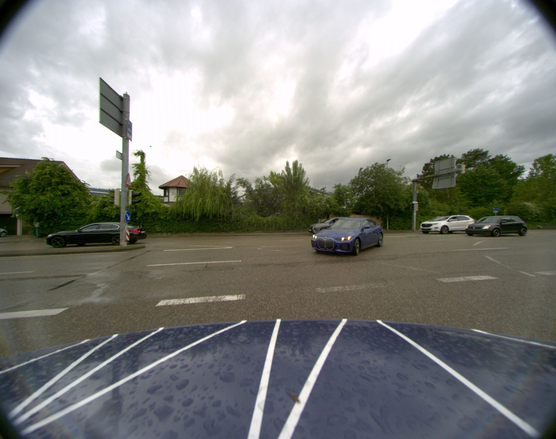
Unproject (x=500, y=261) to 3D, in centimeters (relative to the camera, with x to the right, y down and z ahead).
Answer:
(738, 134, 650)

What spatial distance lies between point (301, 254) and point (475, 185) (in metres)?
64.6

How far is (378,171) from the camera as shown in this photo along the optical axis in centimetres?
2317

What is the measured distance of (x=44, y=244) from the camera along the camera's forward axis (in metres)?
15.5

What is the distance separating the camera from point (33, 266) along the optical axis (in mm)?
7080

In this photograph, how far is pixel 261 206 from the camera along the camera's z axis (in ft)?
82.6

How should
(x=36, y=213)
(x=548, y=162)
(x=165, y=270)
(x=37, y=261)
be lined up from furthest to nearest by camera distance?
(x=548, y=162) → (x=36, y=213) → (x=37, y=261) → (x=165, y=270)

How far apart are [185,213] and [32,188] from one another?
13150mm

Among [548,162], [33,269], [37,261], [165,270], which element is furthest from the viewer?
[548,162]

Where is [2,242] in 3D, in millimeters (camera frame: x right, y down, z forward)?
(-24745, 1842, 17470)

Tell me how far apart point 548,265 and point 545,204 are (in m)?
36.7

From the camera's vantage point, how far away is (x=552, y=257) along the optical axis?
7.08 meters

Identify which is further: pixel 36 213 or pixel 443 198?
pixel 443 198

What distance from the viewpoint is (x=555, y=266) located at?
19.3ft

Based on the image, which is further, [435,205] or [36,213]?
[435,205]

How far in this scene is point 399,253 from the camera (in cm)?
822

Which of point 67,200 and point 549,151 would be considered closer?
point 67,200

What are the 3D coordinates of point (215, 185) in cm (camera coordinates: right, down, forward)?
(-697, -395, 2136)

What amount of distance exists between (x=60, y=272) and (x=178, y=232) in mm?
16229

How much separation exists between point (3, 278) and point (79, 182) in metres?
21.2

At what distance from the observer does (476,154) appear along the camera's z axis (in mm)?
56142

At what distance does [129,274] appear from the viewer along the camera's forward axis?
19.2ft

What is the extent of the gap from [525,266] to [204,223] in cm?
2252
